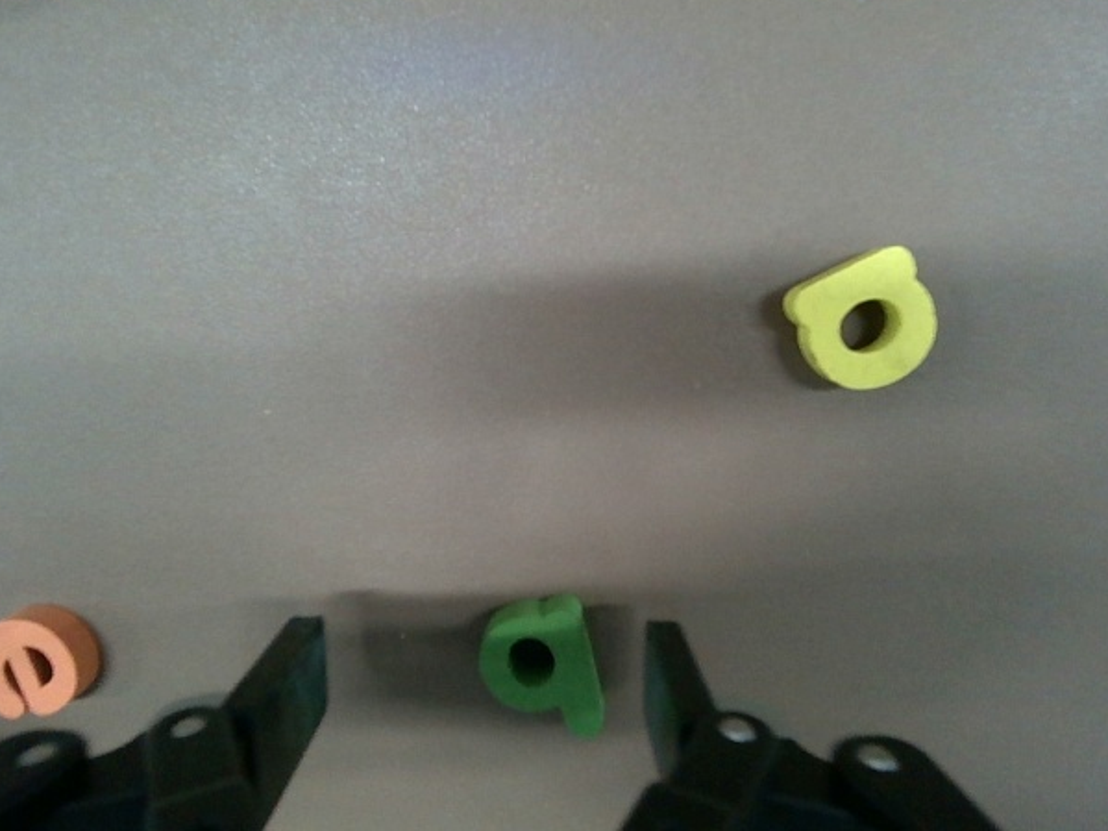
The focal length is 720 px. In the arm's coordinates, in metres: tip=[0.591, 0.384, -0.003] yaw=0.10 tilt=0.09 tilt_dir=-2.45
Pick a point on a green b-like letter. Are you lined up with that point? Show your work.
Green b-like letter: at (535, 650)
Going straight down, the gripper lands at: (490, 650)
Gap right in the picture ~ 0.011 m
Gap up in the picture ~ 0.000 m
Picture right, in the arm's axes = (cos(yaw), sin(yaw)) = (cos(0.10), sin(0.10)) = (0.995, 0.100)
Picture up, in the arm's axes = (-sin(yaw), cos(yaw)) = (-0.100, 0.995)
Move = gap right * picture right + gap up * picture up = 0.011 * (0.995, 0.100) + 0.000 * (-0.100, 0.995) = (0.011, 0.001) m
Goal = tip + move = (0.591, 0.384) + (0.011, 0.001) = (0.602, 0.385) m
Distance to move = sqrt(0.011**2 + 0.001**2) = 0.011 m
Lined up (within 0.02 m)? 0.011 < 0.02, so yes
